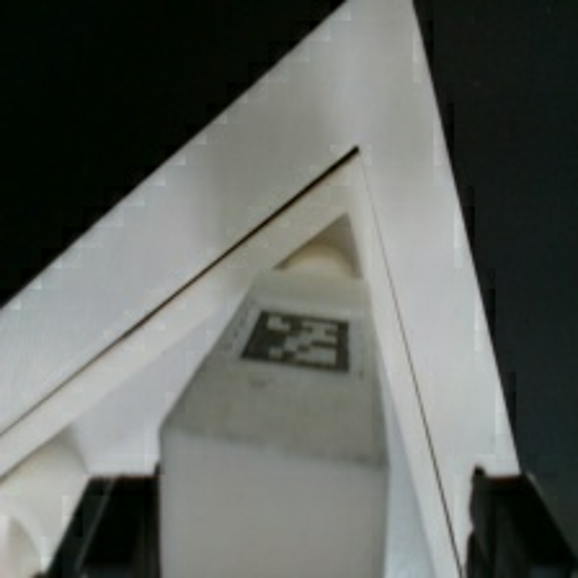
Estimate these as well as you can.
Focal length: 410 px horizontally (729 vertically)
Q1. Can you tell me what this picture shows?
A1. A close-up from a gripper camera shows a white block-like part with a black-and-white square marker on it, in front of the corner of a white frame against a dark background.

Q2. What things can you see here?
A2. I can see a white part with a square marker, a white panel with a raised edge, a rounded white piece at the lower left, and two dark gripper fingers.

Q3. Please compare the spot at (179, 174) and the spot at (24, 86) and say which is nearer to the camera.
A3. spot at (179, 174)

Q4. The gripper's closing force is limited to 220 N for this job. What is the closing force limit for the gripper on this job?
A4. The closing force limit is 220 N.

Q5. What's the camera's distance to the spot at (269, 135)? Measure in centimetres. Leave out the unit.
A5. 10.9

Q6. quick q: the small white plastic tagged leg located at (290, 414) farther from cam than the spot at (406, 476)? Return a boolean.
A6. false

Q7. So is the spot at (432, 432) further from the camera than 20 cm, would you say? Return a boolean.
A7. false

